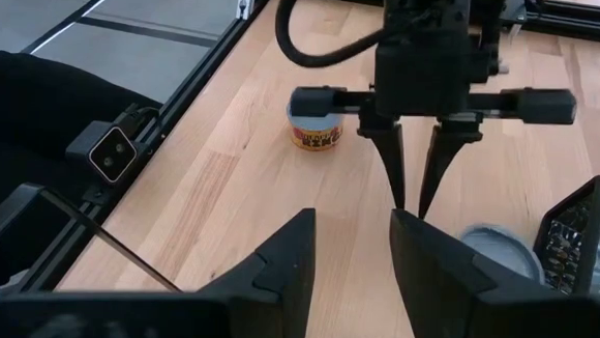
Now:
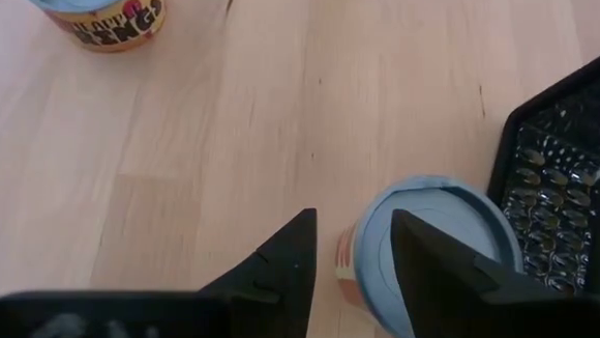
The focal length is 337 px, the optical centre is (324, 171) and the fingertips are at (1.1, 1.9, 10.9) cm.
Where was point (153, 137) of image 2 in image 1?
[332, 195]
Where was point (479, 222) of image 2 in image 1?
[522, 257]
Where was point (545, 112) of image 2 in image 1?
[563, 214]
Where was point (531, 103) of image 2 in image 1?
[556, 208]
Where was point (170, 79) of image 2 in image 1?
[342, 167]
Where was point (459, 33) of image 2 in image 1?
[512, 165]
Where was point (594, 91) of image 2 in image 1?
[585, 203]
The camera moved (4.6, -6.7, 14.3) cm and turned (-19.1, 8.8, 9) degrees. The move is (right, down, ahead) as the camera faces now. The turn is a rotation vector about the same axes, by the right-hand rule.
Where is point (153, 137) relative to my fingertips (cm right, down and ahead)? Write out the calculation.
Match in image 1: (332, 195)
Lens distortion: small
Without the rotation = (332, 195) rotated by (19.1, -8.8, -9) degrees = (274, 83)
Parallax in x = 274 - 153 = 121 px
Pixels from centre = 274 - 324 = -50 px
Depth = (focal length * move right - pixels from centre * move ahead) / parallax = (337 * 4.6 - (-50) * 14.3) / 121 = (1550.2 - (-715)) / 121 = 2265.2 / 121 = 18.7 cm
Right of the camera = (x - centre x) * depth / focal length = (153 - 324) * 18.7 / 337 = -9.5 cm
Down from the camera = (y - centre y) * depth / focal length = (137 - 171) * 18.7 / 337 = -1.9 cm
From the fingertips = (right, down, depth) - fingertips = (-9.5, -1.9, 18.7) - (1.1, 1.9, 10.9) = (-10.6, -3.8, 7.8) cm
Would closing now pinch that exact spot? no
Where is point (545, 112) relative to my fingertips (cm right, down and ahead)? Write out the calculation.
Match in image 1: (563, 214)
Lens distortion: small
Without the rotation = (563, 214) rotated by (19.1, -8.8, -9) degrees = (493, 70)
Parallax in x = 493 - 545 = -52 px
Pixels from centre = 493 - 324 = 169 px
Depth = (focal length * move right - pixels from centre * move ahead) / parallax = (337 * 4.6 - 169 * 14.3) / (-52) = (1550.2 - 2416.7) / (-52) = -866.5 / (-52) = 16.7 cm
Right of the camera ~ 11.1 cm
Down from the camera ~ -3.0 cm
From the fingertips = (right, down, depth) - fingertips = (11.1, -3.0, 16.7) - (1.1, 1.9, 10.9) = (10.0, -4.9, 5.8) cm
Would closing now pinch that exact spot? no
